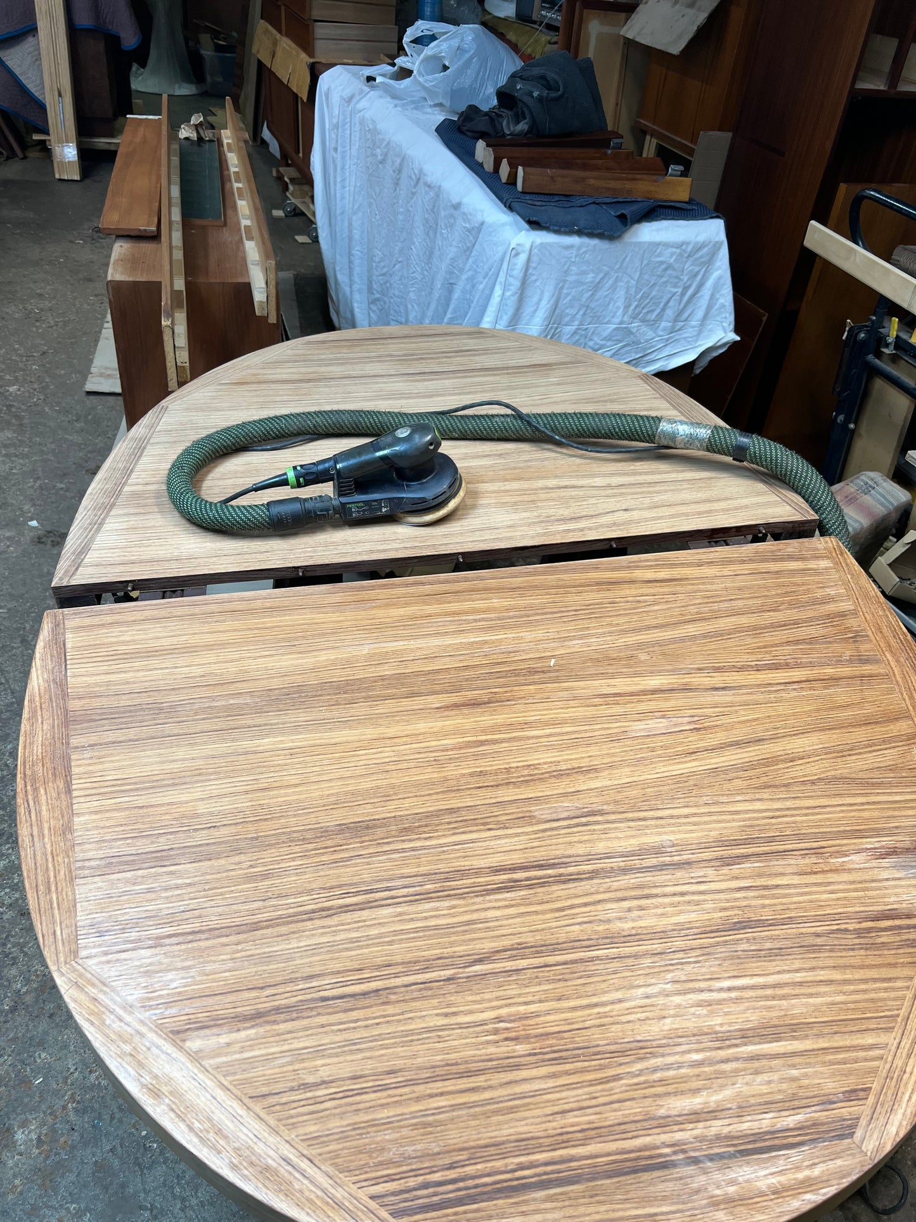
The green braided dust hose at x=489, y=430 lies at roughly 1.93 m from the camera.
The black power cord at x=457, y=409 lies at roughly 1.97 m from the camera.
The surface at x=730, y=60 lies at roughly 3.57 m from the camera.
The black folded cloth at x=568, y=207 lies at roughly 3.06 m from the camera.
